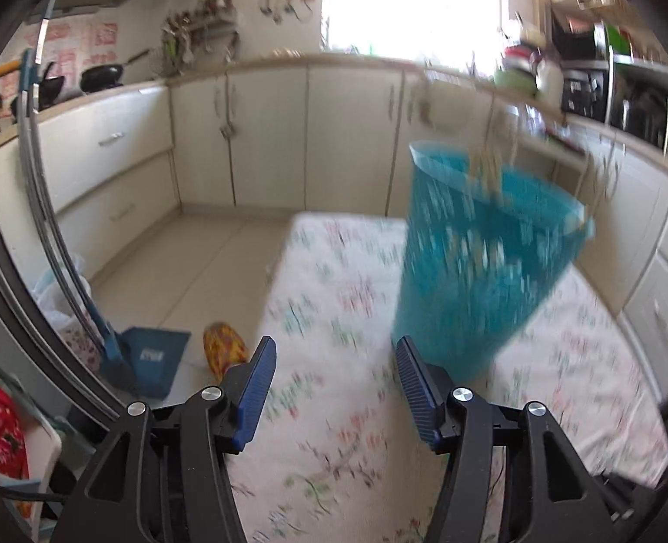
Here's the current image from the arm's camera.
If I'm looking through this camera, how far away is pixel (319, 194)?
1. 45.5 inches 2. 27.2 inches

1.

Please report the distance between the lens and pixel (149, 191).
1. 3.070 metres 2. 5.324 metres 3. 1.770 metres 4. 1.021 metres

4.

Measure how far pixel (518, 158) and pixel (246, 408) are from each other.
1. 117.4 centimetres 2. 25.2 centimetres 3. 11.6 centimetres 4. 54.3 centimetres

1.

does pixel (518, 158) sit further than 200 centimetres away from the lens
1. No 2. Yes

1.

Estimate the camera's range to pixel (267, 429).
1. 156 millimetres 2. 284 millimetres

1.

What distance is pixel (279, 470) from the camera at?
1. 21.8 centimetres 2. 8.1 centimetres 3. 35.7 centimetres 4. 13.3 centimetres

4.

